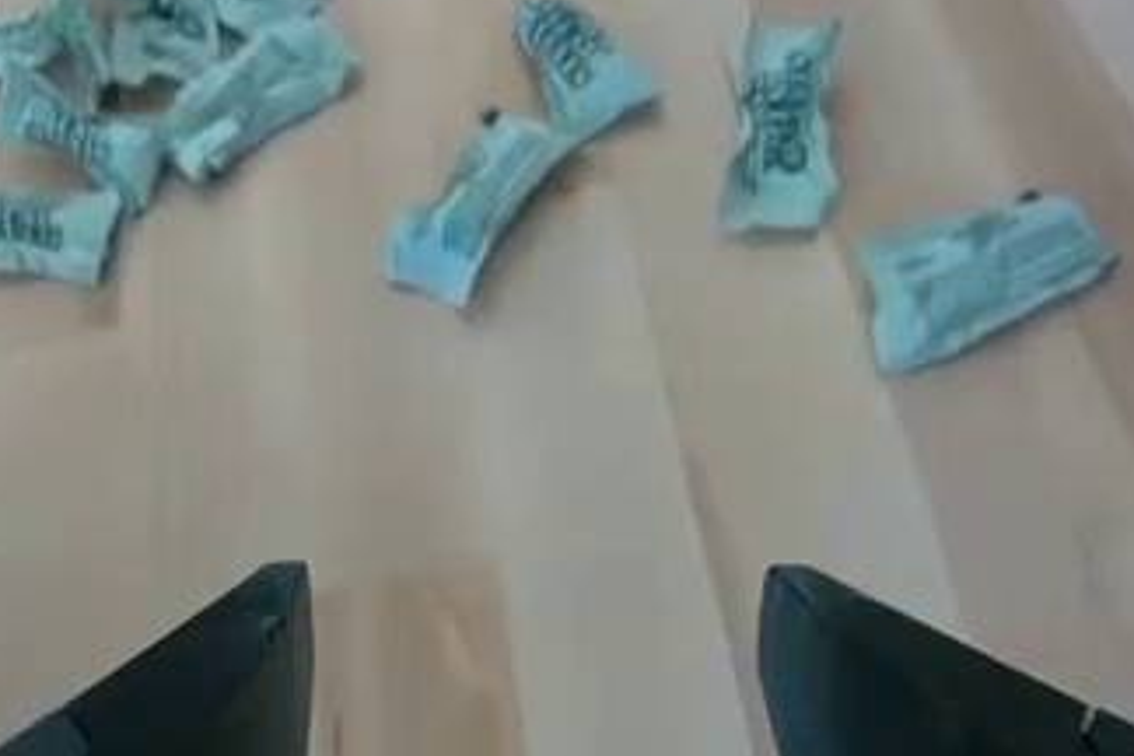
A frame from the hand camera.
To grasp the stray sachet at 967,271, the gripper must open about 2.5 cm.
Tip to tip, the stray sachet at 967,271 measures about 5.0 cm.
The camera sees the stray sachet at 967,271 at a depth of 24.6 cm.
